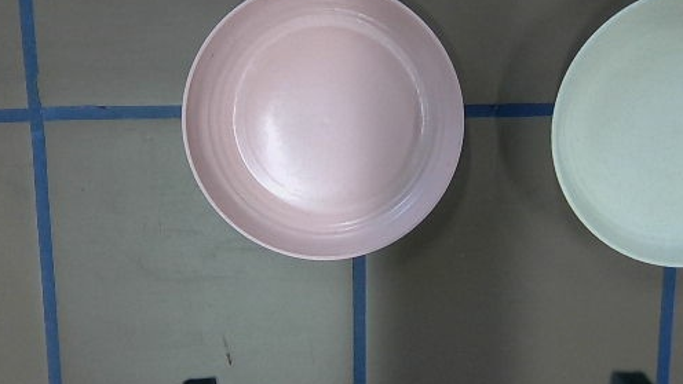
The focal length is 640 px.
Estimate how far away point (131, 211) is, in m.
0.491
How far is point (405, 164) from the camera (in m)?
0.483
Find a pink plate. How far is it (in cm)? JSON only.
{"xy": [322, 117], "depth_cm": 47.8}
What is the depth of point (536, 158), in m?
0.485
